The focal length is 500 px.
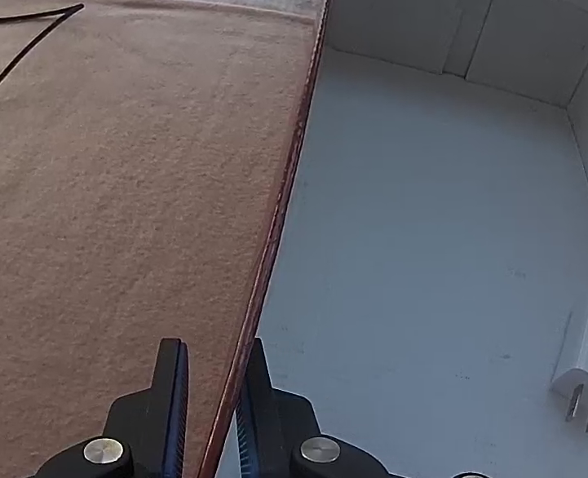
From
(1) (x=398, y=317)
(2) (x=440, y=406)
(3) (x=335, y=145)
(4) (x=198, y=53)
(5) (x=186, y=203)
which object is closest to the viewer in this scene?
(2) (x=440, y=406)

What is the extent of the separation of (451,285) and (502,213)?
6.0cm

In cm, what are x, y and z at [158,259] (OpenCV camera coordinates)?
(-5.9, 0.9, 21.5)

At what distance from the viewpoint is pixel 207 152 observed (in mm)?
254

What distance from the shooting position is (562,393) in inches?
7.89

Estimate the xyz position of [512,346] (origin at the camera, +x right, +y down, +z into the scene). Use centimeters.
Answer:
(10.2, 4.9, 21.2)

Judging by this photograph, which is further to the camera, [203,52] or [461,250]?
[203,52]

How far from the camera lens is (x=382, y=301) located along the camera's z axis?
217 mm

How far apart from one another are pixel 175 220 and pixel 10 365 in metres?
0.099

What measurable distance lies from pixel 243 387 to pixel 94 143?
196mm

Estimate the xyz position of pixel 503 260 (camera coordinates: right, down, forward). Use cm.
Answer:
(10.6, 1.1, 23.8)

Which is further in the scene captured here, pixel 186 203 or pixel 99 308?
pixel 186 203

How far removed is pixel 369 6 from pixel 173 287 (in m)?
0.209

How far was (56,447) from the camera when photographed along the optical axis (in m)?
0.163

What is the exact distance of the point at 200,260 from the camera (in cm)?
21.7

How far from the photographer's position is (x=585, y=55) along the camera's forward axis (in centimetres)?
28.1

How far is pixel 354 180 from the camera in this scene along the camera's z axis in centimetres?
25.4

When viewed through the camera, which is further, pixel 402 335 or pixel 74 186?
pixel 74 186

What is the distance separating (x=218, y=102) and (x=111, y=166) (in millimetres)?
73

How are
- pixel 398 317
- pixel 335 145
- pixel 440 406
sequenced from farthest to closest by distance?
pixel 335 145
pixel 398 317
pixel 440 406

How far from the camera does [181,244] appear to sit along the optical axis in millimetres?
221

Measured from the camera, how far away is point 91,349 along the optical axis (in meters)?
0.187

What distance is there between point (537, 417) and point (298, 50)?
256mm
